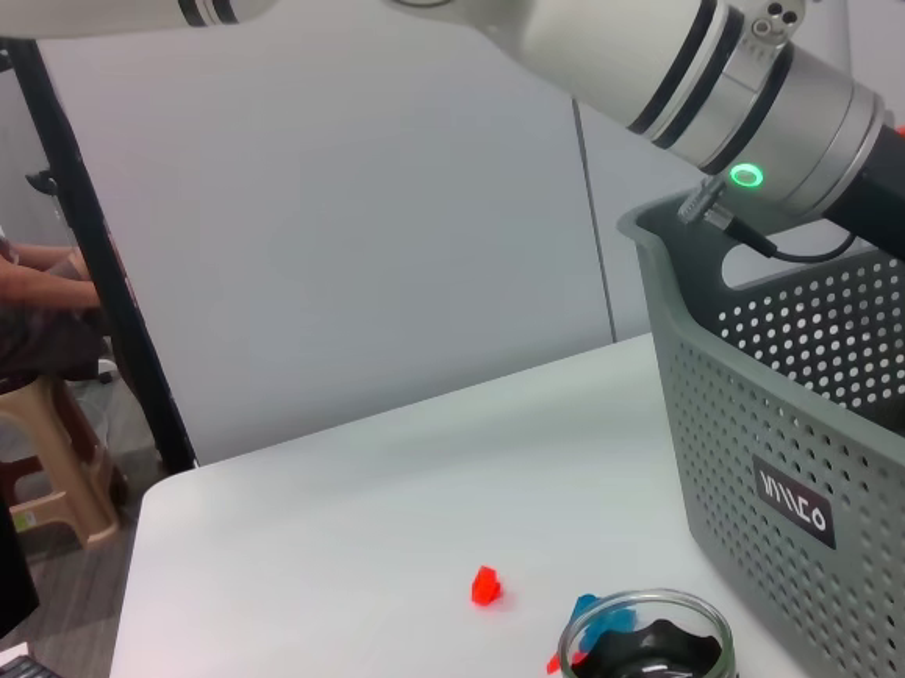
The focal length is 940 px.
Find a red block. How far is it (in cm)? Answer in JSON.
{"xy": [488, 589], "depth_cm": 53.7}
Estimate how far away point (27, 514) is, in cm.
224.0
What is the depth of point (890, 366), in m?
0.592
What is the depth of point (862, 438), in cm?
31.9
